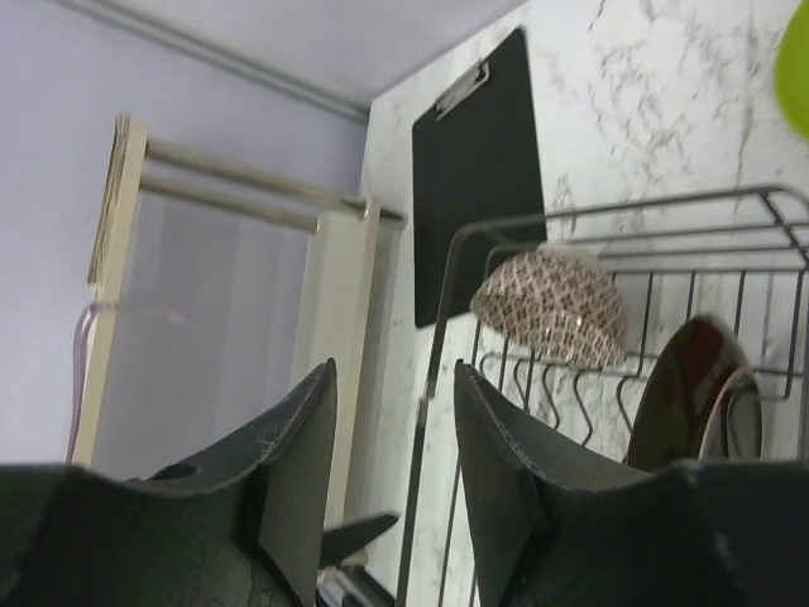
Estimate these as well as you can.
The lime-green plate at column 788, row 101 - right of the hand or not? (Y/N)
=> Y.
After going 10 cm forward, am I still short of the bowl at column 551, row 297? (Y/N)
=> Y.
In the direction the gripper is pointing, how far off is the lime-green plate?
=> 21.4 cm.
Which way is the bowl at column 551, row 297 from the fingertips, left or right, and how far?
=> 9.7 cm right.
